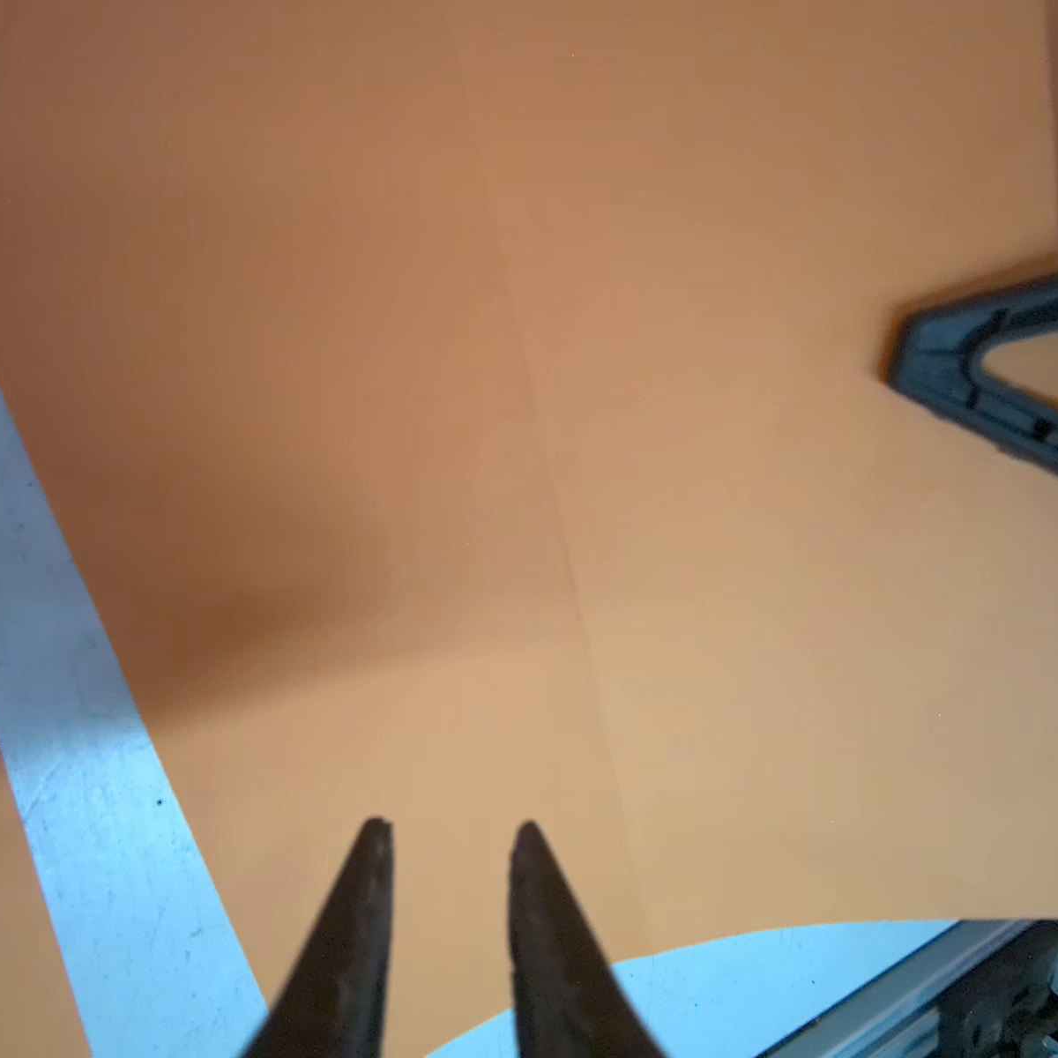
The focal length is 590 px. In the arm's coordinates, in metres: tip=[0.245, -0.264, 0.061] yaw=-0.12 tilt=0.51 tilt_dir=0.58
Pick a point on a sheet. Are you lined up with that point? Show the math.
Sheet: at (509, 457)
Going straight down, the gripper lands at: (360, 717)
Offset right in the image ≈ 0.035 m
Offset up in the image ≈ 0.058 m
Image right, in the arm's axes = (cos(yaw), sin(yaw)) = (cos(-0.12), sin(-0.12)) = (0.993, -0.120)
Image up, in the arm's axes = (-sin(yaw), cos(yaw)) = (0.120, 0.993)
Move = offset right × image right + offset up × image up = 0.035 × (0.993, -0.120) + 0.058 × (0.120, 0.993) = (0.042, 0.053) m
Goal = tip + move = (0.245, -0.264) + (0.042, 0.053) = (0.287, -0.211) m
Length of the move = √(0.042² + 0.053²) = 0.068 m
Lined up (within 0.02 m)? 0.068 ≥ 0.02, so no
